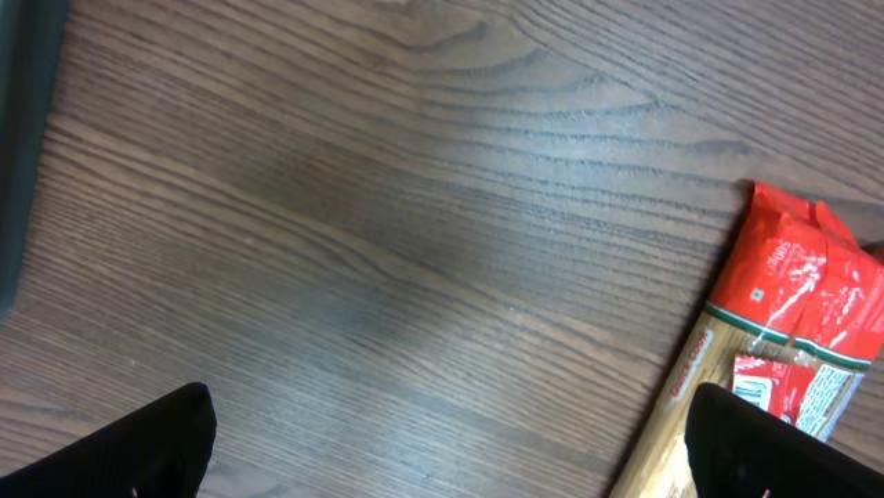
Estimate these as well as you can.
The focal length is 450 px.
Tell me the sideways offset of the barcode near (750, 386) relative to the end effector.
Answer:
Right: 5.8in.
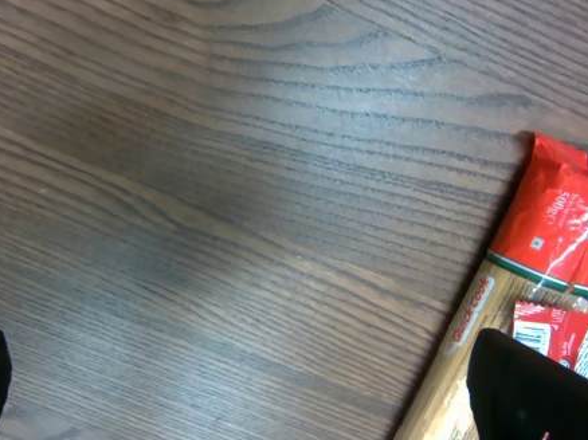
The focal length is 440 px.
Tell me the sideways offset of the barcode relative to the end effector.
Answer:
Right: 5.8in.
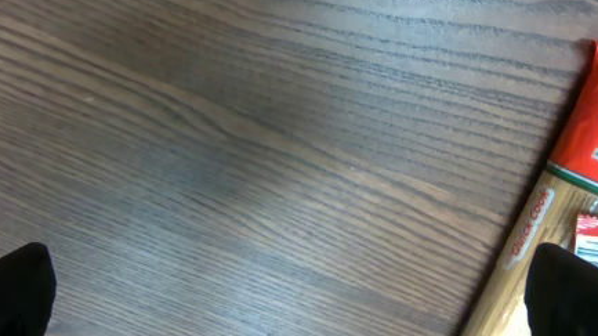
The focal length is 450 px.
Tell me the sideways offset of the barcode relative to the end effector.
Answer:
Right: 5.9in.
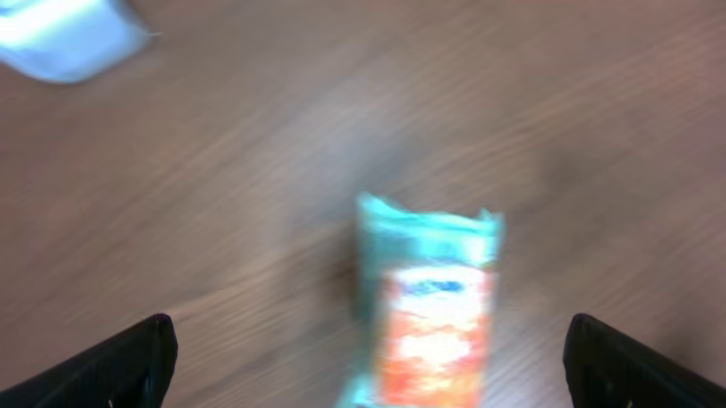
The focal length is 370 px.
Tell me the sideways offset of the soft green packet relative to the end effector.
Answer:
Right: 0.9in.
